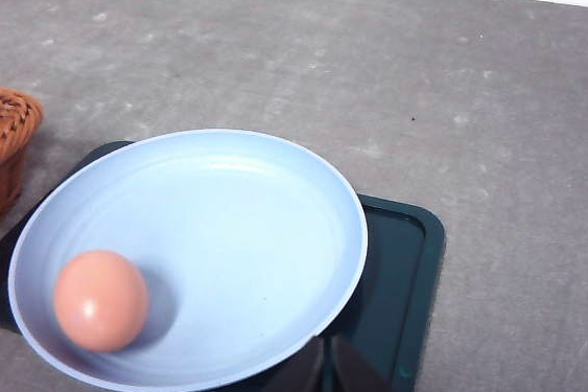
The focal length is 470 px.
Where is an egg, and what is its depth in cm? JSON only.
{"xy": [101, 297], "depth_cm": 23.0}
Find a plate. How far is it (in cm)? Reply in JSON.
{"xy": [240, 227], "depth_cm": 31.0}
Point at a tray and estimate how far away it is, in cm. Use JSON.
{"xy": [382, 320], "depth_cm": 26.8}
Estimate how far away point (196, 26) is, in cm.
50.8
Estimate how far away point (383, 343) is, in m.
0.259
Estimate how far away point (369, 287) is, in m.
0.283
